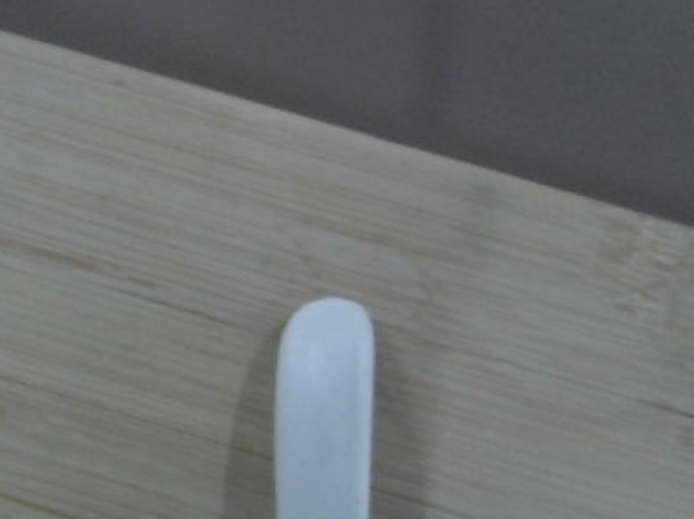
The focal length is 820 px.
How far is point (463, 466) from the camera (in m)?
0.158
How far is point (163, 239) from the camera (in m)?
0.158
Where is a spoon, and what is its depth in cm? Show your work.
Position in the image: (324, 482)
Edges: (276, 486), (370, 488)
Apparent span = sqrt((370 - 276)**2 + (488 - 486)**2) = 94 px
Actual span ~ 1.7 cm
Distance from the camera = focal length * actual span / apparent span = 820 * 1.7 / 94 = 14.8 cm
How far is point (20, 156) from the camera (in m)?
0.158
